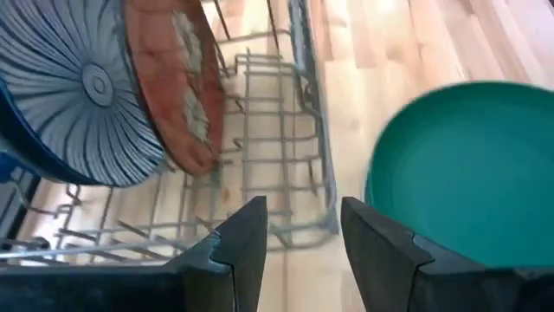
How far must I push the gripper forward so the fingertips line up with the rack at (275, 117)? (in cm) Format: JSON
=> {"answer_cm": 27.7}
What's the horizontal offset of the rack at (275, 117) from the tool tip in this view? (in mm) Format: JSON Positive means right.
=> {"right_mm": -16}
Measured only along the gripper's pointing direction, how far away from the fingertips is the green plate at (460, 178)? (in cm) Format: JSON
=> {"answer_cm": 17.9}
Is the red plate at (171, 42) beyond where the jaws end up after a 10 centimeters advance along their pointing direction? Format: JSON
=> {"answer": true}
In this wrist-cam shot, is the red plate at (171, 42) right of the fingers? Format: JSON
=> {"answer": false}
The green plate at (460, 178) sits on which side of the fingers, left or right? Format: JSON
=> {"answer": "right"}
